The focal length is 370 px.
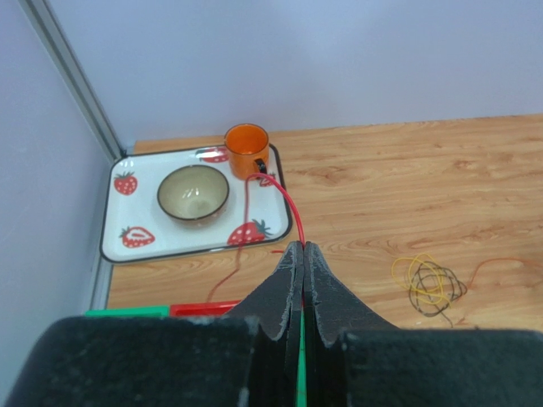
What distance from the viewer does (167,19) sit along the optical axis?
0.66 metres

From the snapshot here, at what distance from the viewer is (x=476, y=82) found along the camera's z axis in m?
0.81

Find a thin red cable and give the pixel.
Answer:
(296, 216)

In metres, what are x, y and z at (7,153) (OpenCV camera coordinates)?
(-0.358, -0.068, 0.532)

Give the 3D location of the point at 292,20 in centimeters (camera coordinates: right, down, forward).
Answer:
(4.0, -33.5, 67.1)

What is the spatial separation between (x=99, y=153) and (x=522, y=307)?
88.6 centimetres

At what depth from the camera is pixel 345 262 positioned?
2.198ft

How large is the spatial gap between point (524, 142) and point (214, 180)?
73.9cm

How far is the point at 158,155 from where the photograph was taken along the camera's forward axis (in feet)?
2.74

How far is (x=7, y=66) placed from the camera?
55.0 centimetres

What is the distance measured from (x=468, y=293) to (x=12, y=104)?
0.78m

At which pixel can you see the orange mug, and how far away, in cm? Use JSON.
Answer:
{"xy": [246, 150], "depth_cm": 78.6}

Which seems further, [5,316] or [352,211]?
[352,211]

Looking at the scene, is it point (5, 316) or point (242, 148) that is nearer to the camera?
point (5, 316)

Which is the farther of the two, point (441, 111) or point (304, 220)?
point (441, 111)

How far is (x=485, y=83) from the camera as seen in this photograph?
81.0cm

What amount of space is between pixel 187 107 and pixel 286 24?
0.905ft

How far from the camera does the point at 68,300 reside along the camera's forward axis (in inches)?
25.29

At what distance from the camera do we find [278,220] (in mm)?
725
